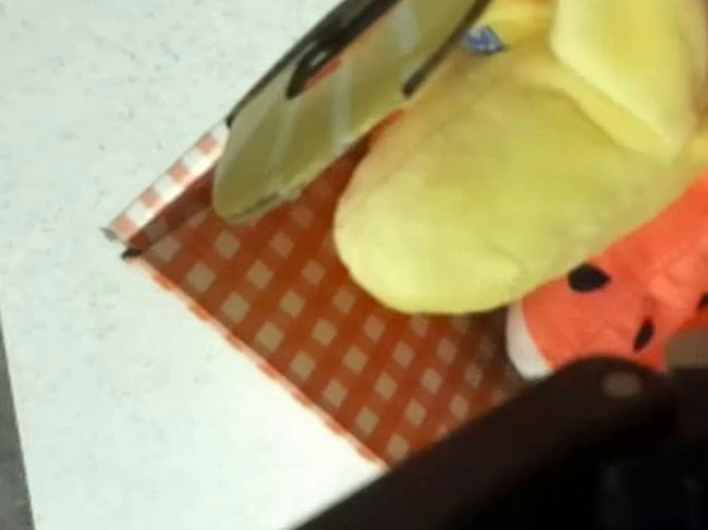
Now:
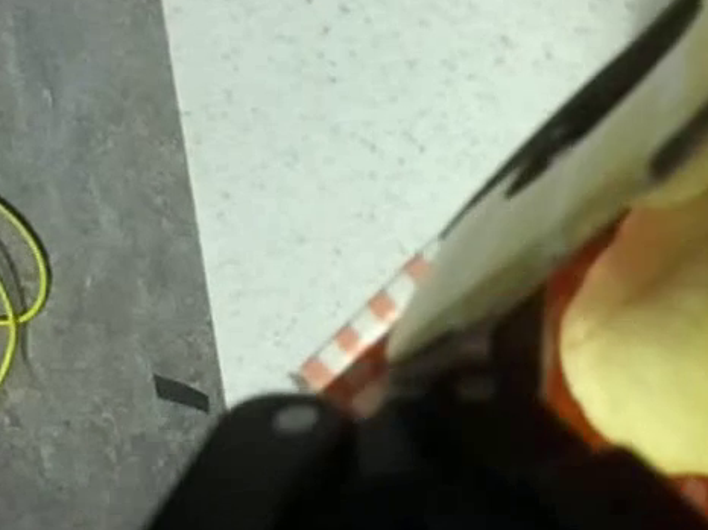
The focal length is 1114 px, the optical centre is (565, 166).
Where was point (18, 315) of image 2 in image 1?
out of view
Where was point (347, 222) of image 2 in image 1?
[109, 121]
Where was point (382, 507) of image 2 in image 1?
on the gripper
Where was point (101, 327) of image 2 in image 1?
out of view
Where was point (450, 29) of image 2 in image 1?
out of view
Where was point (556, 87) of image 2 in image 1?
[290, 8]
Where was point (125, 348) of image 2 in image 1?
out of view
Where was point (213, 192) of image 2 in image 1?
out of view
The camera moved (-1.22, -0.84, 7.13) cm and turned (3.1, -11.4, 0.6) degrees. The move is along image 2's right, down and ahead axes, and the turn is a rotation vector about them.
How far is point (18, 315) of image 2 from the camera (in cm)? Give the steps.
Same point in image 1: out of view, so can't triangulate
Depth ≈ 180.8 cm
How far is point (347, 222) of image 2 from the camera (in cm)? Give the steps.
Same point in image 1: (109, 121)
Lens distortion: small
Without the rotation = (109, 121) rotated by (-3.1, 11.4, -0.6) degrees = (351, 186)
Parallax in y = 186 − 222 = -36 px
Pixels from centre = 186 − 166 = 20 px
Depth = (focal length × move down − pixels from centre × move ahead) / parallax = (1114 × (-0.84) − 20 × 7.13) / (-36) = (-935.76 − 142.6) / (-36) = -1078.36 / (-36) = 30.0 cm
